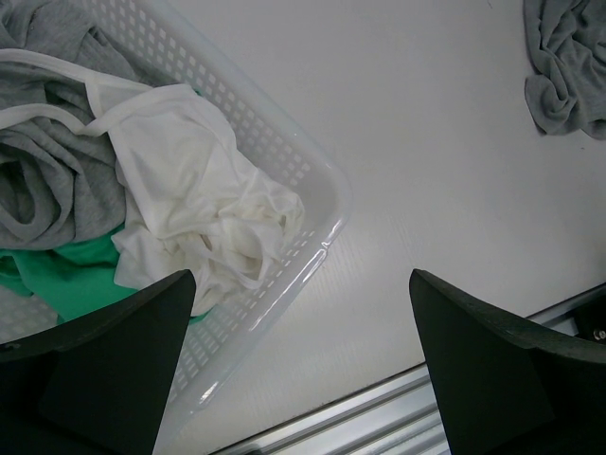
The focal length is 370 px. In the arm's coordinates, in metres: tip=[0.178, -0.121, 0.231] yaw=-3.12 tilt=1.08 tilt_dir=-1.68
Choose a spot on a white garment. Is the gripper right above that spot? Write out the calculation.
White garment: at (206, 213)
Where the gripper would land: (261, 287)
Offset right in the image ≈ -0.041 m
Offset up in the image ≈ 0.052 m
Image right, in the arm's axes = (cos(yaw), sin(yaw)) = (cos(-3.12), sin(-3.12)) = (-1.000, -0.022)
Image up, in the arm's axes = (-sin(yaw), cos(yaw)) = (0.022, -1.000)
Move = offset right × image right + offset up × image up = -0.041 × (-1.000, -0.022) + 0.052 × (0.022, -1.000) = (0.042, -0.051) m
Goal = tip + move = (0.178, -0.121) + (0.042, -0.051) = (0.220, -0.172) m
Length of the move = √(0.042² + (-0.051)²) = 0.066 m
Lined up (within 0.02 m)? 0.066 ≥ 0.02, so no
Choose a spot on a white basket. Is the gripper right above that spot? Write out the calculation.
White basket: at (148, 26)
Where the gripper would land: (261, 287)
Offset right in the image ≈ -0.095 m
Offset up in the image ≈ 0.205 m
Image right, in the arm's axes = (cos(yaw), sin(yaw)) = (cos(-3.12), sin(-3.12)) = (-1.000, -0.022)
Image up, in the arm's axes = (-sin(yaw), cos(yaw)) = (0.022, -1.000)
Move = offset right × image right + offset up × image up = -0.095 × (-1.000, -0.022) + 0.205 × (0.022, -1.000) = (0.100, -0.203) m
Goal = tip + move = (0.178, -0.121) + (0.100, -0.203) = (0.278, -0.324) m
Length of the move = √(0.100² + (-0.203)²) = 0.226 m
Lined up (within 0.02 m)? 0.226 ≥ 0.02, so no
